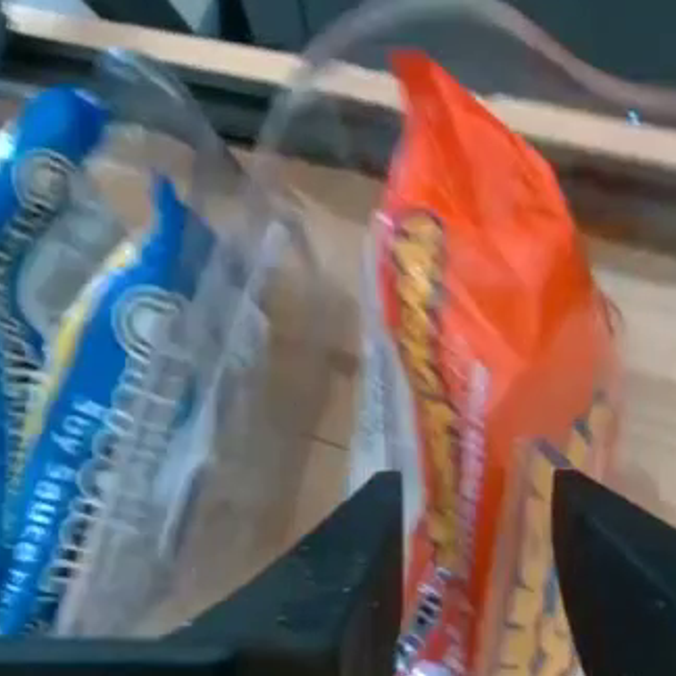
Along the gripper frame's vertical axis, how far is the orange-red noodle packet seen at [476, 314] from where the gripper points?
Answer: up by 2.7 cm
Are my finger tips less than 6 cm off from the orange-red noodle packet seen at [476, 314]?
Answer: yes
